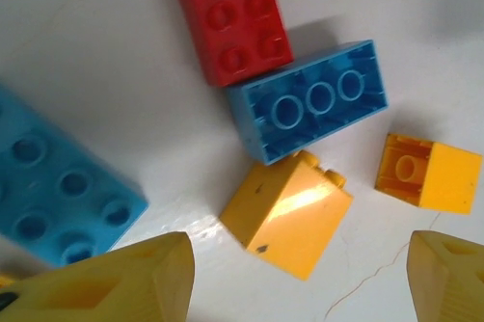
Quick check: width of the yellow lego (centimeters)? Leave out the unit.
4.3
